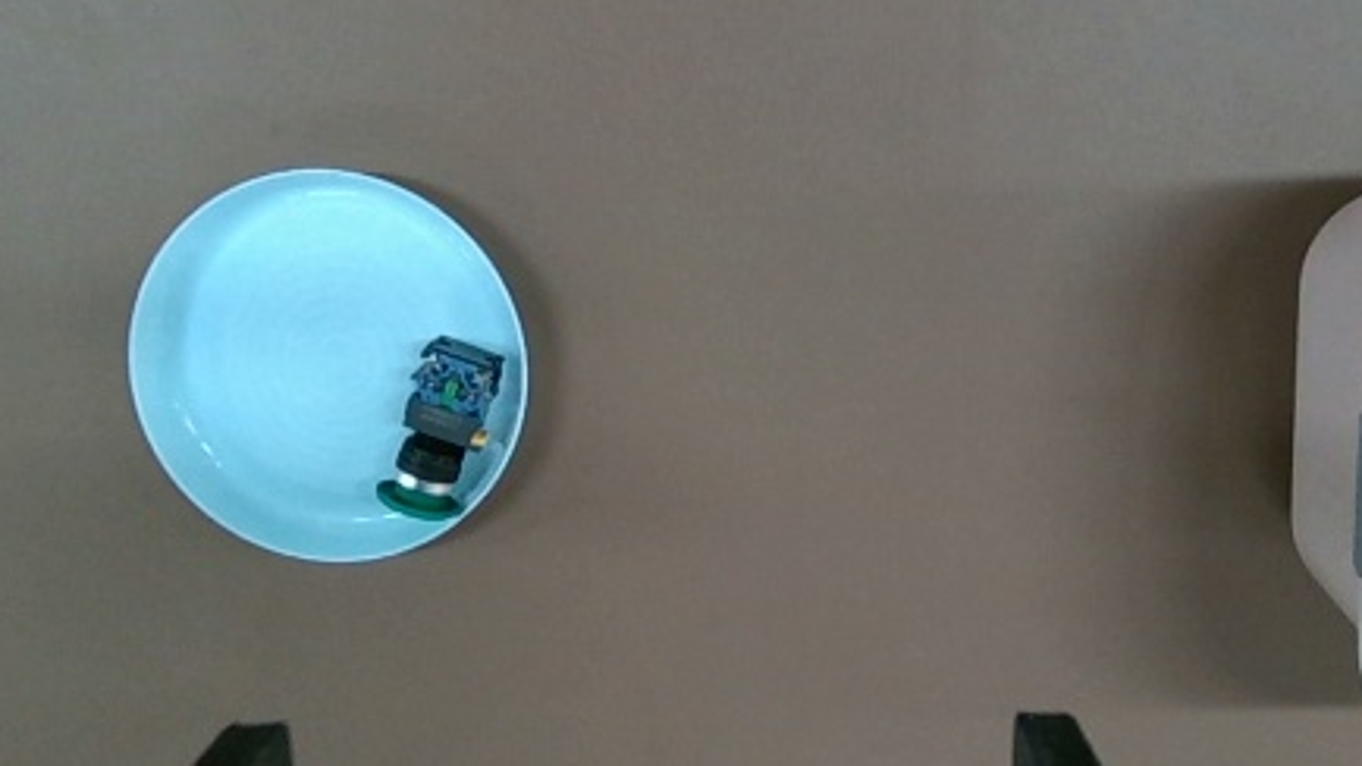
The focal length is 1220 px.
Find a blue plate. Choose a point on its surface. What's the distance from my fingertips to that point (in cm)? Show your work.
Where the fingertips would meet: at (661, 740), depth ≈ 16.4 cm
Blue plate: at (293, 299), depth ≈ 56.7 cm
Ahead = object depth - fingertip depth = 56.7 - 16.4 = 40.3 cm
Right of the fingertips ≈ -19.7 cm
Down from the fingertips ≈ -5.3 cm
Distance = √(ahead² + right² + down²) = √(40.3² + (-19.7)² + (-5.3)²) = 45.2 cm
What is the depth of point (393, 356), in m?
0.570
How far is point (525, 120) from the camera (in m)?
0.553
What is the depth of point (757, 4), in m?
0.542
